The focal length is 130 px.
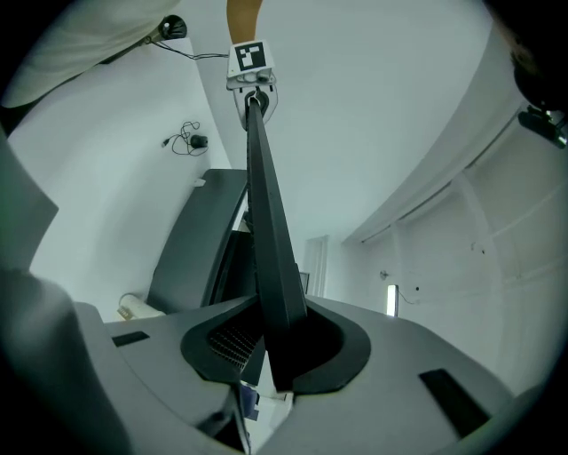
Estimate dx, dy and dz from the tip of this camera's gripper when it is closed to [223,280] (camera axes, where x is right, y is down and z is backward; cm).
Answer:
(-23.3, 16.5, -39.9)

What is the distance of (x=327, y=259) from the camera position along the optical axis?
3130 millimetres

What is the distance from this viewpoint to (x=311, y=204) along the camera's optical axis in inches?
86.23

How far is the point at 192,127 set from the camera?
0.433 metres

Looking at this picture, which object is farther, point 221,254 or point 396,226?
point 396,226

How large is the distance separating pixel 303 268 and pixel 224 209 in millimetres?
3128

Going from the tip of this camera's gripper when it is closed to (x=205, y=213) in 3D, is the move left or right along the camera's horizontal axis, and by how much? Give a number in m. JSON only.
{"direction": "left", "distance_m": 0.289}

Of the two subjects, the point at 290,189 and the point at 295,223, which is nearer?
the point at 290,189

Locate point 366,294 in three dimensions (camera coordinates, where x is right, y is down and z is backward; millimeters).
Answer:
(2088, 1656, -2779)

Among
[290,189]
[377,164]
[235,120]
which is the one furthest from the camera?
[290,189]

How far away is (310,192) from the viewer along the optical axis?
6.305 ft

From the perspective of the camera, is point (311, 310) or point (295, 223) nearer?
point (311, 310)

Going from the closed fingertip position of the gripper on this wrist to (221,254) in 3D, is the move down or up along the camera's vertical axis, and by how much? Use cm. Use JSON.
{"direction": "down", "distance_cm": 4.1}

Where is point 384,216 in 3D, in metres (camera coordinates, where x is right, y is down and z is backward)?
(1.997, -0.208, -2.239)

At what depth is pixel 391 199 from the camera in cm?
178.1

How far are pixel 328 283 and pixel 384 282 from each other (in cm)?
127.2

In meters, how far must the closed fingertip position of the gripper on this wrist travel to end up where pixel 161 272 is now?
0.533

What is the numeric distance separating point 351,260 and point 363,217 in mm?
1425

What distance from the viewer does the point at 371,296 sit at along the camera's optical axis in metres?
2.637

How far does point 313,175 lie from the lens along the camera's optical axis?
5.352 feet

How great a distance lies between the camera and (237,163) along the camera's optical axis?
1.626 m

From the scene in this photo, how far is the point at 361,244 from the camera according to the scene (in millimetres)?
3385

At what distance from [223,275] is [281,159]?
140.9 cm

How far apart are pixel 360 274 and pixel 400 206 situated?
75.95 inches

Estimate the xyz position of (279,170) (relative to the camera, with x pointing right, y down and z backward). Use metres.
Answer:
(-0.035, -0.725, -1.638)

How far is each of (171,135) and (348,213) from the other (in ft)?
8.232

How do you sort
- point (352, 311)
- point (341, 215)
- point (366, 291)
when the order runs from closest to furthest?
1. point (352, 311)
2. point (341, 215)
3. point (366, 291)
